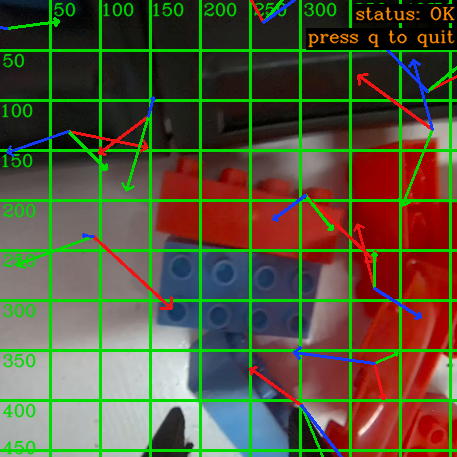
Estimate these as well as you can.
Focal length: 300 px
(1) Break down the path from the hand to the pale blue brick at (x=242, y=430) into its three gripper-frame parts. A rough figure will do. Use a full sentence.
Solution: The fingertips will meet the pale blue brick at (x=242, y=430) after a gripper-frame move of 0 cm to the right, 2 cm down and 1 cm forward.
